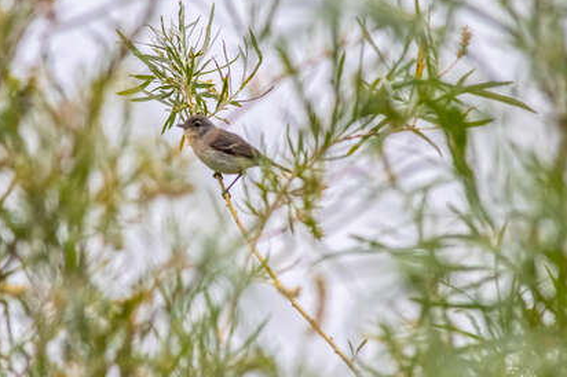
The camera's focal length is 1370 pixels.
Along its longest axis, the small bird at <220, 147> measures 12 centimetres.
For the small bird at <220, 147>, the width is 4 centimetres.
